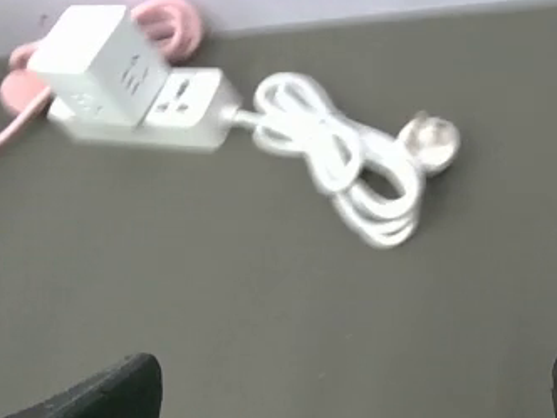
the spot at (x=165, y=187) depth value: 0.508 meters
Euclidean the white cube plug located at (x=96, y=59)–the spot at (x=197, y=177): 0.102 meters
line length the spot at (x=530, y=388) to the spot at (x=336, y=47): 0.303 meters
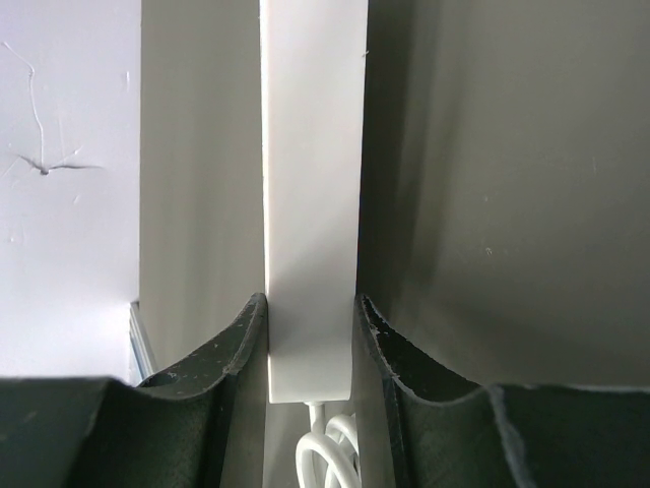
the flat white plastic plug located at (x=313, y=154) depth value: 0.123 meters
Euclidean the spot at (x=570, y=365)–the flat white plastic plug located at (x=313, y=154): 0.092 meters
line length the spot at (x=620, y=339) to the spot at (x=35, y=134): 0.640 meters
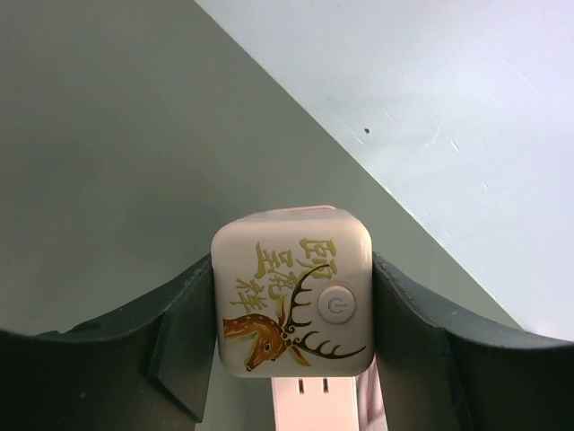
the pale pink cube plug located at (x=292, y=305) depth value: 0.125 meters
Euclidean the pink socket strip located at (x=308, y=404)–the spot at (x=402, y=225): 0.312 meters
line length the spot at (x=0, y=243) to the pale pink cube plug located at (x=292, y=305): 0.164 meters
